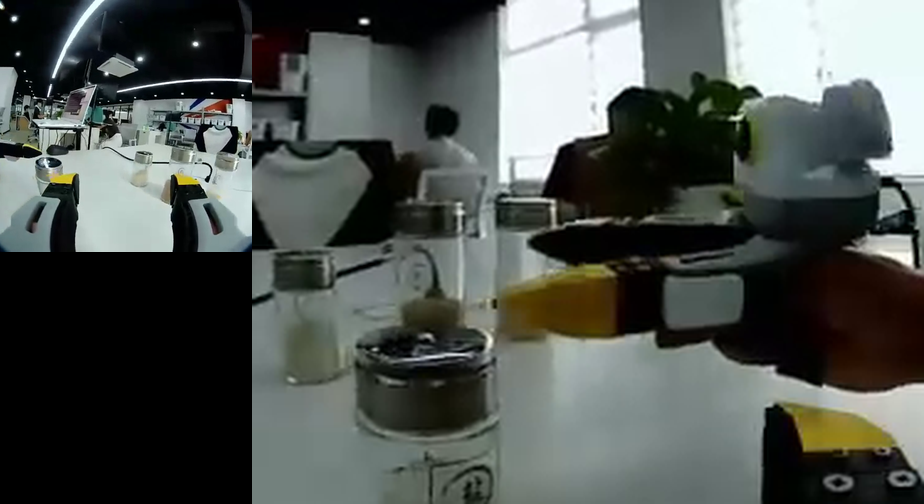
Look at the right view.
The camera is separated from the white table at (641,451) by 26.2 cm.
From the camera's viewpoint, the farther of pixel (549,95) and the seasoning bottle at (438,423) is pixel (549,95).
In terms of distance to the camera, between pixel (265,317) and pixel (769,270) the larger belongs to pixel (265,317).
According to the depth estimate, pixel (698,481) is 23.0 cm from the camera.
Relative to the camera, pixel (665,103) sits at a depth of 106.3 cm.
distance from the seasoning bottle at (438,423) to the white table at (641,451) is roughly 15.5 cm
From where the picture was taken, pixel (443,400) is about 13.7 cm away.
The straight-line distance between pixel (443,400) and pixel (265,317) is 42.2 cm.
